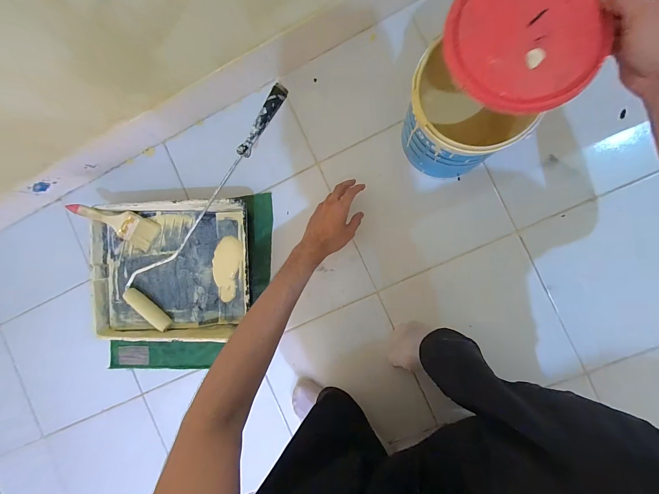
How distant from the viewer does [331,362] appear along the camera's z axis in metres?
0.613

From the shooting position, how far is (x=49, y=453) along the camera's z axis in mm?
761

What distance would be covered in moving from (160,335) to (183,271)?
0.449 ft

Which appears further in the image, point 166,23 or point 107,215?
point 107,215

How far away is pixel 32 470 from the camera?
758 millimetres

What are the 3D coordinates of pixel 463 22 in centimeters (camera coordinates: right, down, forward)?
(15.2, -25.4, 32.3)

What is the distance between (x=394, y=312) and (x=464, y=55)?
1.461 feet

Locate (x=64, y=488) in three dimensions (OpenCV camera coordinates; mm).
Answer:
(-752, 685, 810)

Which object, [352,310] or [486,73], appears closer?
[486,73]

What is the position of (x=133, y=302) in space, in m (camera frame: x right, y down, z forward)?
(-0.414, 0.118, 0.604)

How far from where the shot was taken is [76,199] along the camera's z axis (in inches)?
26.76

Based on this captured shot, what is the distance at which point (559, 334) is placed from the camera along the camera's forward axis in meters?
0.548

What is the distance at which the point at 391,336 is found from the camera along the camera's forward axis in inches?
22.86

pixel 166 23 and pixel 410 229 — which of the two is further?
pixel 410 229

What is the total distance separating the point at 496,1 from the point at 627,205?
0.435m

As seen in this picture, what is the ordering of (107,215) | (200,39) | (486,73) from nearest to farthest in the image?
(486,73)
(200,39)
(107,215)

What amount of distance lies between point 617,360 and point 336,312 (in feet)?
1.715

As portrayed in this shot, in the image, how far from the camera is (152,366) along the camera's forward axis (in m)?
0.677

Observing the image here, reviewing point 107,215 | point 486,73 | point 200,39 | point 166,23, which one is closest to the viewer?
point 486,73

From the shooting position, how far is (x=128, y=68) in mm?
444

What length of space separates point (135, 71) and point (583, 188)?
32.02 inches

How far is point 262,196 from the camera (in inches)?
24.37

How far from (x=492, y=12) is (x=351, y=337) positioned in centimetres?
55.3
